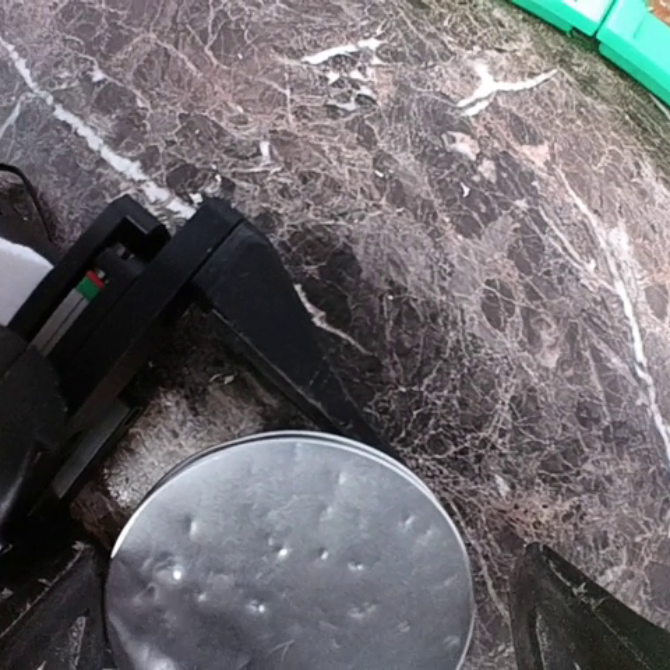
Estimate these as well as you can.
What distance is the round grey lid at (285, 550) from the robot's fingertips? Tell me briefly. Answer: Right now, the round grey lid at (285, 550) is 1.0 centimetres from the gripper tips.
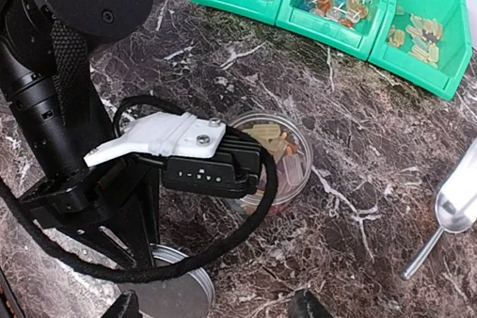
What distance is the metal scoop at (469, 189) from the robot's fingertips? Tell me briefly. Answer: Right now, the metal scoop at (469, 189) is 30.2 centimetres from the gripper tips.
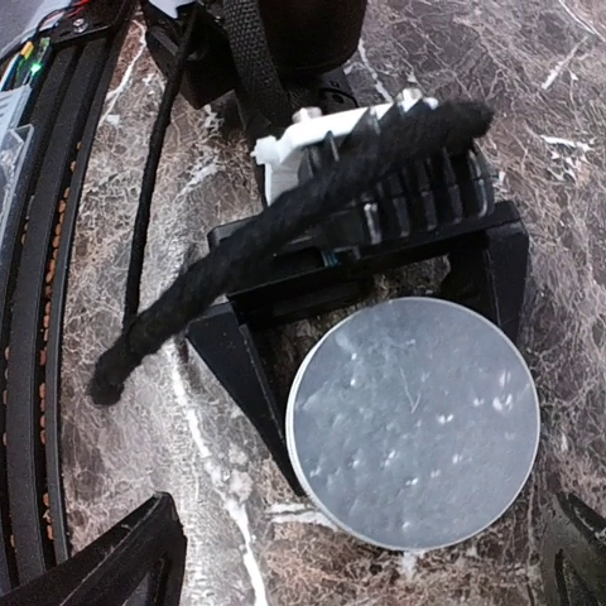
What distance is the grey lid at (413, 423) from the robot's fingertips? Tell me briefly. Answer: Right now, the grey lid at (413, 423) is 4.2 centimetres from the gripper tips.
